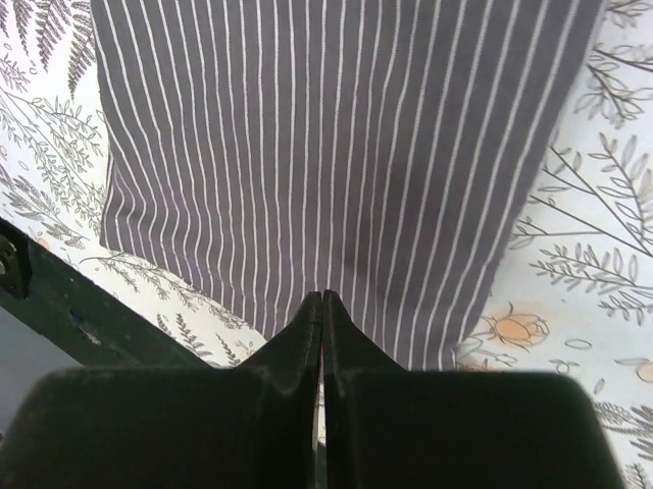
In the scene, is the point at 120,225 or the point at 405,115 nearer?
the point at 405,115

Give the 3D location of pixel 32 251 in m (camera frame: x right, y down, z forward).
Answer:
(-0.219, 0.002, 0.295)

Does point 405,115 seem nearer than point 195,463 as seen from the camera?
No

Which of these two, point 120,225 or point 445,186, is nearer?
point 445,186

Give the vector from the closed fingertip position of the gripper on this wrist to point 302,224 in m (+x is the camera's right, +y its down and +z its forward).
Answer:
(-0.009, -0.030, 0.028)

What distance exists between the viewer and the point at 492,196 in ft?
0.450

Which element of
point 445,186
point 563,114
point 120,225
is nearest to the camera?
point 563,114

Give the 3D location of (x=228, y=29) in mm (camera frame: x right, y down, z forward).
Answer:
(-37, -82, 149)

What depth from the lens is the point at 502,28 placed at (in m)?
0.114

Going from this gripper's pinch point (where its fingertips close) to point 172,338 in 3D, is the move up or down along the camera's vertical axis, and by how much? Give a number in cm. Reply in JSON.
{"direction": "down", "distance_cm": 4.1}

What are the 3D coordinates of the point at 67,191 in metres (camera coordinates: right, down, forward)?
(-0.155, -0.035, 0.238)

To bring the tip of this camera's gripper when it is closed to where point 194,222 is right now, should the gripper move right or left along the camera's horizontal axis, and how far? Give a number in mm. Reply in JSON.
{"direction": "left", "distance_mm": 66}

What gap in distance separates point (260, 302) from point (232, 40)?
0.124 m

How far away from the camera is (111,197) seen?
223 millimetres

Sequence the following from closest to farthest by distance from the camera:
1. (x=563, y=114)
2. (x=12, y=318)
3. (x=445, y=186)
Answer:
(x=563, y=114), (x=445, y=186), (x=12, y=318)

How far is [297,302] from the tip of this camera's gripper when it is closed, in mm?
53

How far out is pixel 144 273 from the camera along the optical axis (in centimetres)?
24.6

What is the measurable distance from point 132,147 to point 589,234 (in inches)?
7.90

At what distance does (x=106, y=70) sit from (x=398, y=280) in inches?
6.39

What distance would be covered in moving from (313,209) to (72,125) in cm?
14.2

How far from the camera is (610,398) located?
15.8 cm

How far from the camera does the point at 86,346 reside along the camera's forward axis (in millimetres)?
330

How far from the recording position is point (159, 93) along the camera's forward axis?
17.5cm

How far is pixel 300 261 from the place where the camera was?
18.8 cm

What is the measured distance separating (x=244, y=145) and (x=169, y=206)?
63mm

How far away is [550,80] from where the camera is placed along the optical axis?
11.5 cm

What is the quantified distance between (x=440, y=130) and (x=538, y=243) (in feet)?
0.174
